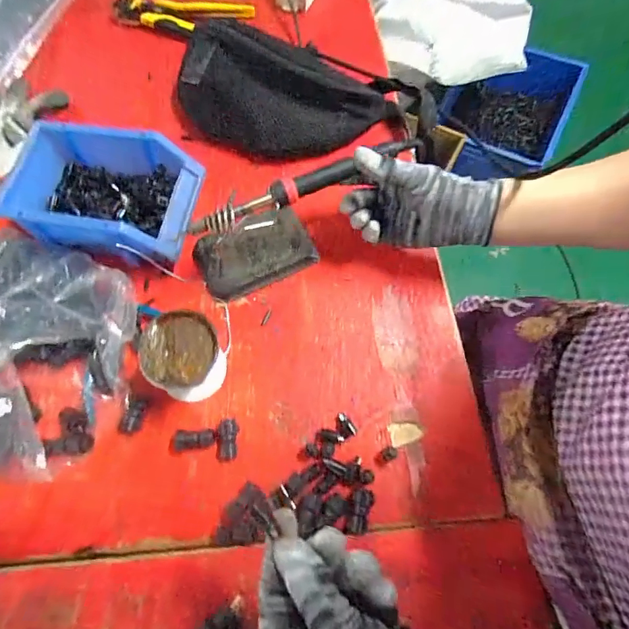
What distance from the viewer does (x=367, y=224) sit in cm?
40.5

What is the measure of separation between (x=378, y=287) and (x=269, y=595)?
29.9 centimetres

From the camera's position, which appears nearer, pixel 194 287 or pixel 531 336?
pixel 531 336

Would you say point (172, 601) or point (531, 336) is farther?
point (531, 336)

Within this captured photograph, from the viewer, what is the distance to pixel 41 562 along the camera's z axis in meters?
0.35

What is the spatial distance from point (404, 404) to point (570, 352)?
0.487 feet

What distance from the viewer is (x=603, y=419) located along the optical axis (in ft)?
1.01

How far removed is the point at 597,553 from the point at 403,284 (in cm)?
26.0

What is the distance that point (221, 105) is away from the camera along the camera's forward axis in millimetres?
488

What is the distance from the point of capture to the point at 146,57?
0.57 metres

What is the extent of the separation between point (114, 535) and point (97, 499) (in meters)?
0.04

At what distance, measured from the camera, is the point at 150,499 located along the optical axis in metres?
0.38

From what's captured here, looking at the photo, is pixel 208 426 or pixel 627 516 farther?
pixel 208 426

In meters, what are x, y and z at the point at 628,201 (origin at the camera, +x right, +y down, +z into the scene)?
(0.250, -0.091, 0.360)

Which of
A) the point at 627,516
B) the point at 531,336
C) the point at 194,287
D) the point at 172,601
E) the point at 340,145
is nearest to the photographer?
the point at 627,516

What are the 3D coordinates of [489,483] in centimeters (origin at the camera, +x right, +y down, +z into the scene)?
(15.1, 14.8, 39.1)

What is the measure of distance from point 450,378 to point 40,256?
0.43 metres

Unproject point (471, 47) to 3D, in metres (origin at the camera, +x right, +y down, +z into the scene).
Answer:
(0.435, -0.746, 1.201)

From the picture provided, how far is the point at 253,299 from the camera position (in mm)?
438

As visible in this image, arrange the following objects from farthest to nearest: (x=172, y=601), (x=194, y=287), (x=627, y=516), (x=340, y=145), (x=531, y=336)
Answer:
(x=340, y=145), (x=194, y=287), (x=531, y=336), (x=172, y=601), (x=627, y=516)

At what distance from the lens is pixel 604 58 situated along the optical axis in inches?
54.08

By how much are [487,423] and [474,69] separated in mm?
1115

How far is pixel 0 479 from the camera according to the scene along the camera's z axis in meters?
0.36
